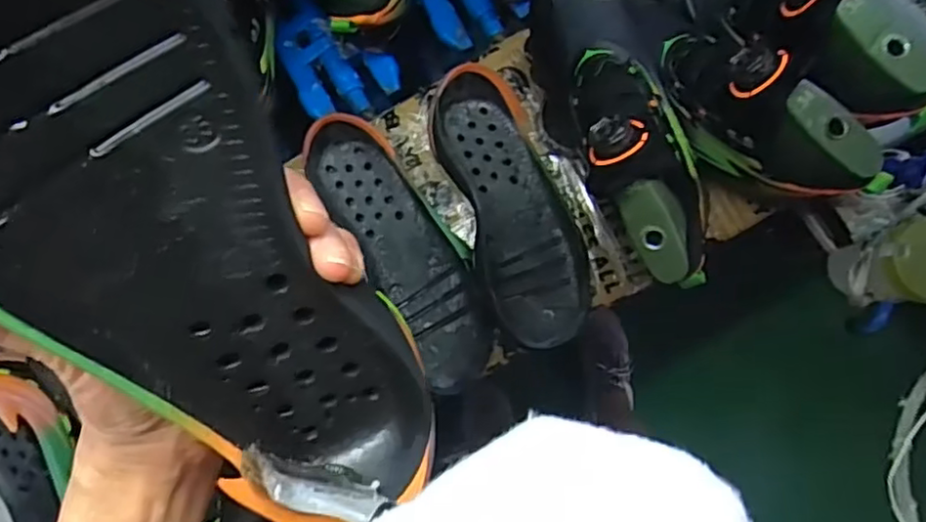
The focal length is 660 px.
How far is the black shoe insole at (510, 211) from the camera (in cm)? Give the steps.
Edges: (457, 75), (565, 343)
Actual span ≈ 23.4 cm
Span in pixels = √((565 - 457)² + (343 - 75)²) = 289 px
Depth = focal length · actual span / span in pixels = 660 · 23.4 / 289 = 53.4 cm
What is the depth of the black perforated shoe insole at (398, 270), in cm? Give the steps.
Edges: (326, 115), (479, 376)
Actual span ≈ 24.9 cm
Span in pixels = √((479 - 326)² + (376 - 115)²) = 303 px
Depth = focal length · actual span / span in pixels = 660 · 24.9 / 303 = 54.2 cm
